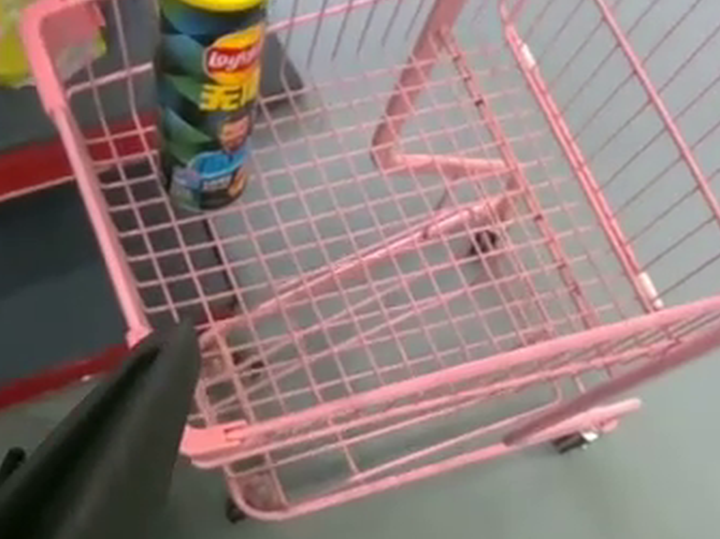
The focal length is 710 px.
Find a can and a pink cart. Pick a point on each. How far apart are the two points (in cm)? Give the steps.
Can: at (211, 155), depth ~ 47.0 cm
Pink cart: at (497, 239), depth ~ 118.8 cm
Difference across the image ~ 28.9 cm
Depth difference = 118.8 - 47.0 = 71.8 cm
Distance = sqrt(difference across the image**2 + depth difference**2) = sqrt(28.9**2 + 71.8**2) = 77.4 cm
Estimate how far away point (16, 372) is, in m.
0.96
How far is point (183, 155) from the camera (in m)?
0.47
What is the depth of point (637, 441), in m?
1.19
